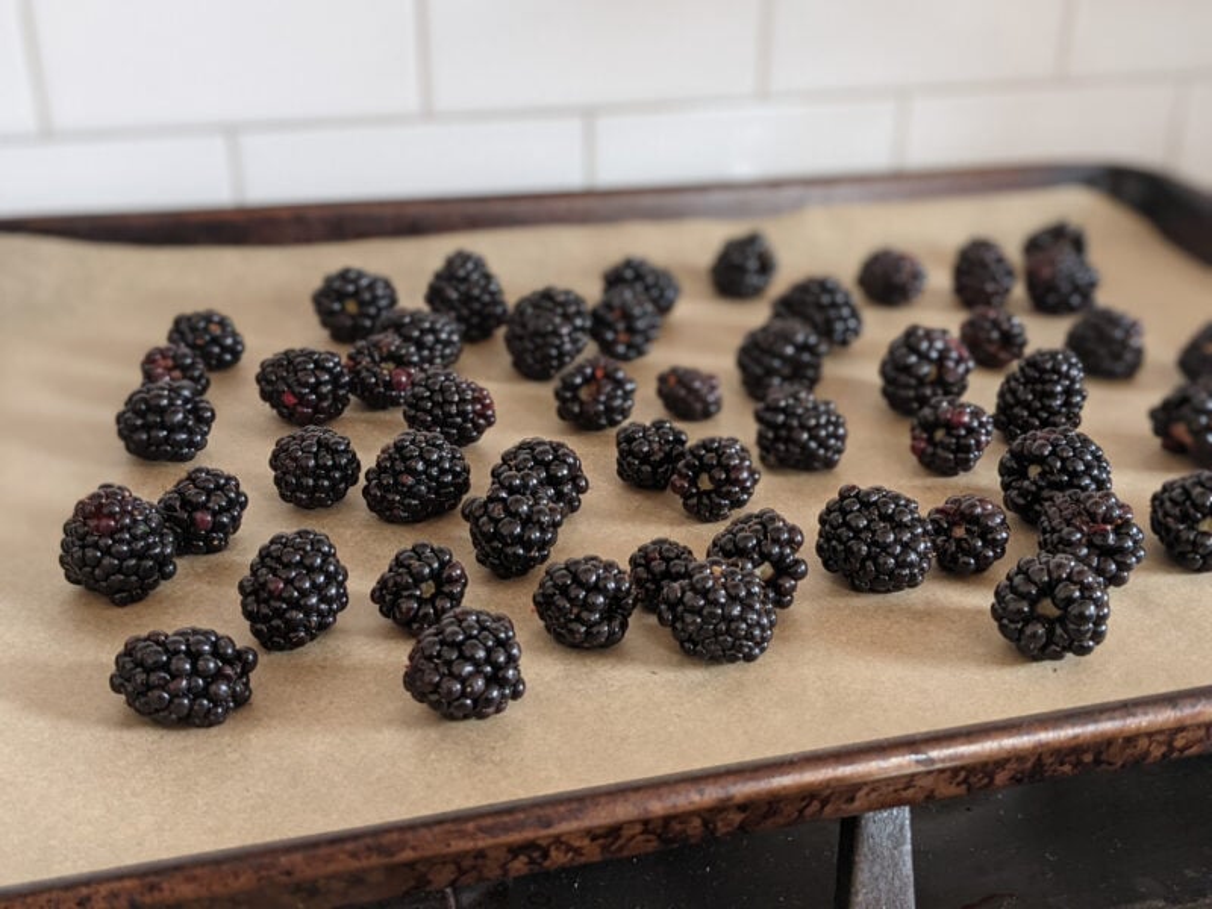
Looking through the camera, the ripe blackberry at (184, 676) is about 14 inches away.
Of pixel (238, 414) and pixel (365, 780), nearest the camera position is pixel (365, 780).
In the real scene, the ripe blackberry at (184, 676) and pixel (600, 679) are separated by 3 inches, point to point.
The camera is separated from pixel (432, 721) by 14 inches.
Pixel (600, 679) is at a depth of 15 inches.
